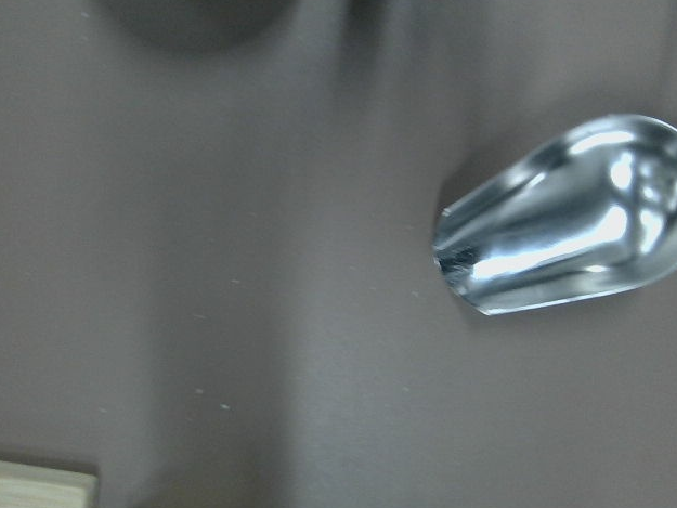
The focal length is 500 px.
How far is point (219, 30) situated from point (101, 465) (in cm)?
29.1

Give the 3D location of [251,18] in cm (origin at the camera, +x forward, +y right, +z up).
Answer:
(30.7, -5.3, 14.4)

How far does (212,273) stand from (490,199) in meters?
0.18

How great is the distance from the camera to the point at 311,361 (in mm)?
325

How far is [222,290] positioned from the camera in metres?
0.32

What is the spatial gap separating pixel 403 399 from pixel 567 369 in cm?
10.8

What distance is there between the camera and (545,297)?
30.4 centimetres

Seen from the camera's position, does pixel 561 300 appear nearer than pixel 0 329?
Yes

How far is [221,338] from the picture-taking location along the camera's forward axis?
32.5 cm

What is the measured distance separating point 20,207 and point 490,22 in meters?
0.32

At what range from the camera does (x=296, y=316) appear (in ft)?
1.06

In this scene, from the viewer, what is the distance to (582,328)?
32.2 centimetres

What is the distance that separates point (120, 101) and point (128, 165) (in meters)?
0.04

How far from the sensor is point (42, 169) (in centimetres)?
31.5

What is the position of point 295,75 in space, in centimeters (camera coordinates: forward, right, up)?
(30.9, -2.7, 11.0)

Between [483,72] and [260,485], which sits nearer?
[483,72]

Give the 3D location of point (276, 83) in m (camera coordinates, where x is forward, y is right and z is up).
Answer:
(0.310, -0.038, 0.105)

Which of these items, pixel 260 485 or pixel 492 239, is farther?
pixel 260 485

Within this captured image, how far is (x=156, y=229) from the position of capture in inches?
12.54

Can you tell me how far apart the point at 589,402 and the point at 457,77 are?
0.23m

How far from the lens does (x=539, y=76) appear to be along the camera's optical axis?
308 millimetres
